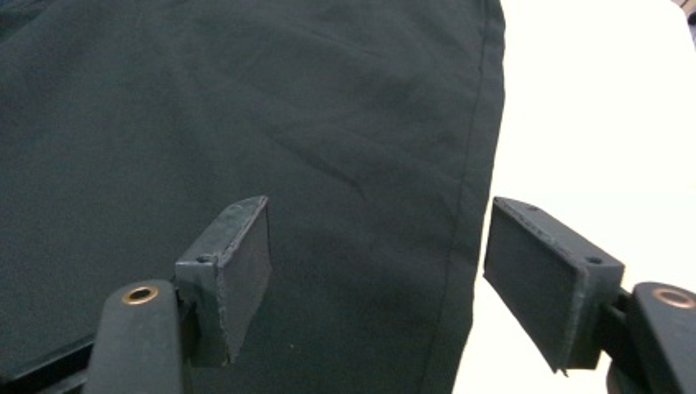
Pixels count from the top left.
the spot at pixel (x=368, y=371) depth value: 0.130 meters
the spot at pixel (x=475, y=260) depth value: 0.158 meters
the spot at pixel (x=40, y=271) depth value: 0.136 meters
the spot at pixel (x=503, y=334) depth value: 0.143 meters
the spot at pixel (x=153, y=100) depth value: 0.184 meters
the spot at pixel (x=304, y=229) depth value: 0.157 meters
